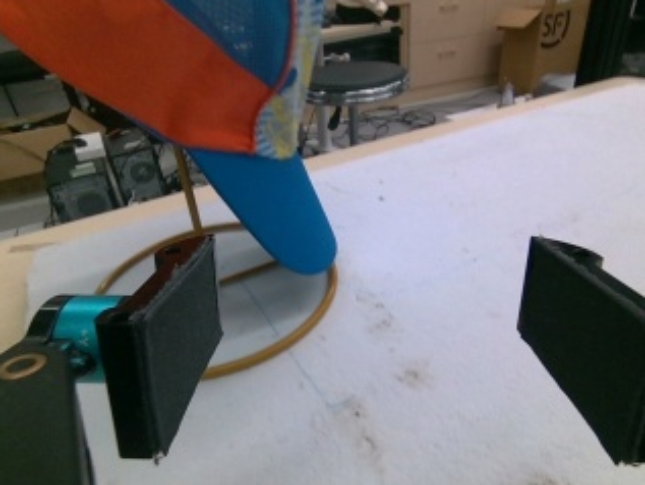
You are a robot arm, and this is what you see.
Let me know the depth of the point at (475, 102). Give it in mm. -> The point at (475, 102) has a depth from the camera of 2831 millimetres.
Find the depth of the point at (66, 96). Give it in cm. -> The distance from the camera to the point at (66, 96) is 254.2 centimetres.
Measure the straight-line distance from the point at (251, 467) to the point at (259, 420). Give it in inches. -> The actual distance between the point at (251, 467) and the point at (259, 420) is close to 0.9 inches.
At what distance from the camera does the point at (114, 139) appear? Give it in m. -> From where the picture was taken, the point at (114, 139) is about 1.642 metres away.
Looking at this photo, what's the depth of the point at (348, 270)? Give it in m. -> The z-distance from the camera to the point at (348, 270) is 0.300 metres.
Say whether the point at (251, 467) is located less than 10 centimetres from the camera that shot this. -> no
